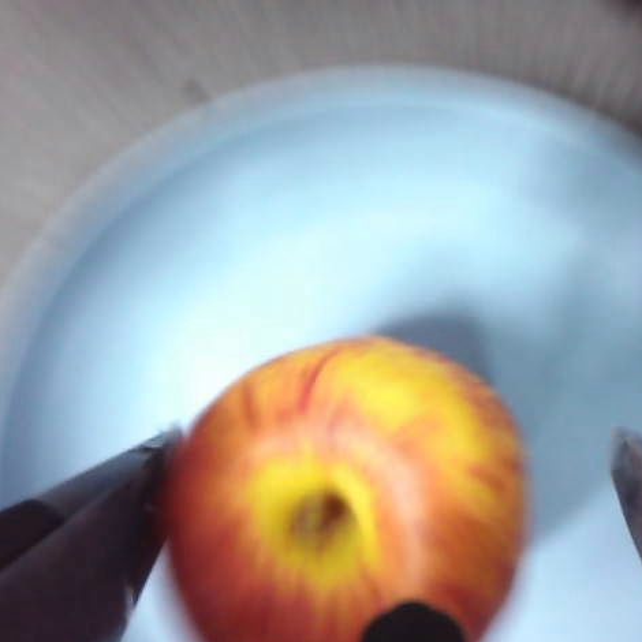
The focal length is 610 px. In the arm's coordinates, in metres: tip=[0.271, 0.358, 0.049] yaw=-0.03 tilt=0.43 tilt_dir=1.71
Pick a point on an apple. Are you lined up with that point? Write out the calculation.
Apple: at (344, 499)
Going straight down, the gripper lands at: (407, 473)
Offset right in the image ≈ -0.008 m
Offset up in the image ≈ 0.001 m
Image right, in the arm's axes = (cos(yaw), sin(yaw)) = (cos(-0.03), sin(-0.03)) = (1.000, -0.030)
Image up, in the arm's axes = (-sin(yaw), cos(yaw)) = (0.030, 1.000)
Move = offset right × image right + offset up × image up = -0.008 × (1.000, -0.030) + 0.001 × (0.030, 1.000) = (-0.008, 0.001) m
Goal = tip + move = (0.271, 0.358) + (-0.008, 0.001) = (0.263, 0.359) m
Distance to move = √((-0.008)² + 0.001²) = 0.008 m
Lined up (within 0.02 m)? 0.008 < 0.02, so yes
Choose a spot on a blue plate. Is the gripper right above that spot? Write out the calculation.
Blue plate: at (503, 217)
Going straight down, the gripper lands at: (407, 473)
Offset right in the image ≈ 0.021 m
Offset up in the image ≈ 0.059 m
Image right, in the arm's axes = (cos(yaw), sin(yaw)) = (cos(-0.03), sin(-0.03)) = (1.000, -0.030)
Image up, in the arm's axes = (-sin(yaw), cos(yaw)) = (0.030, 1.000)
Move = offset right × image right + offset up × image up = 0.021 × (1.000, -0.030) + 0.059 × (0.030, 1.000) = (0.023, 0.058) m
Goal = tip + move = (0.271, 0.358) + (0.023, 0.058) = (0.294, 0.416) m
Distance to move = √(0.023² + 0.058²) = 0.062 m
Lined up (within 0.02 m)? 0.062 ≥ 0.02, so no
